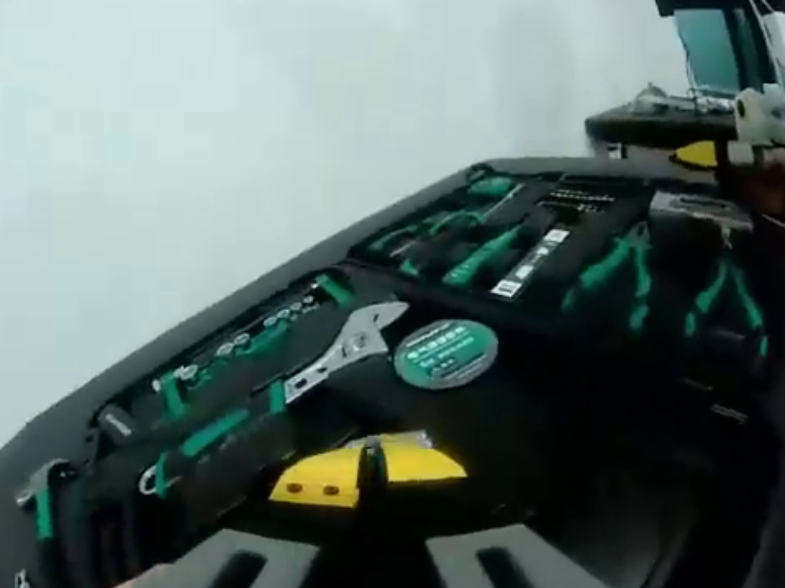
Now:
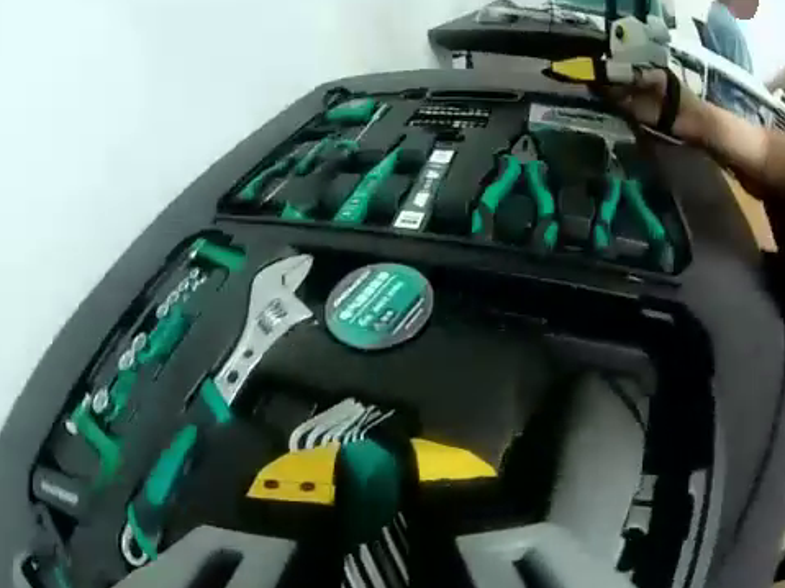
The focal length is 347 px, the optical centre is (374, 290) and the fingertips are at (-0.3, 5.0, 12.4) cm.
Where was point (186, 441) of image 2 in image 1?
[235, 419]
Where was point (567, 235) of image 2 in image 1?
[656, 319]
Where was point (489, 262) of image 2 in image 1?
[562, 334]
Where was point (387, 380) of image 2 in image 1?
[424, 415]
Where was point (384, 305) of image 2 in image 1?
[449, 354]
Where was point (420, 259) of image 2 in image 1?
[499, 322]
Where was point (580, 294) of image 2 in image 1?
[650, 376]
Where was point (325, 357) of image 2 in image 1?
[381, 386]
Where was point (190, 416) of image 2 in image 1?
[251, 403]
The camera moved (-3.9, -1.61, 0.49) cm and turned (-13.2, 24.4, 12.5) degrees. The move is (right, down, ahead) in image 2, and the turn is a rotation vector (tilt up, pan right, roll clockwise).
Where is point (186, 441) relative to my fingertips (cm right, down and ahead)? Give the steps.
Match in image 1: (235, 419)
Lens distortion: too large to triangulate
Depth ~ 13.9 cm
Right of the camera ~ -9.1 cm
Down from the camera ~ 7.3 cm
Offset = (right, down, depth) - fingertips = (-9.1, 7.3, 13.9) - (-0.3, 5.0, 12.4) = (-8.8, 2.3, 1.5) cm
Between the fingers? no
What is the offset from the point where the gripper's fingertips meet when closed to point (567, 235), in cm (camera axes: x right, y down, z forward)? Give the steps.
Match in image 1: (656, 319)
Lens distortion: too large to triangulate
Depth ~ 18.6 cm
Right of the camera ~ 11.8 cm
Down from the camera ~ -3.4 cm
Offset = (right, down, depth) - fingertips = (11.8, -3.4, 18.6) - (-0.3, 5.0, 12.4) = (12.1, -8.4, 6.2) cm
Between the fingers? no
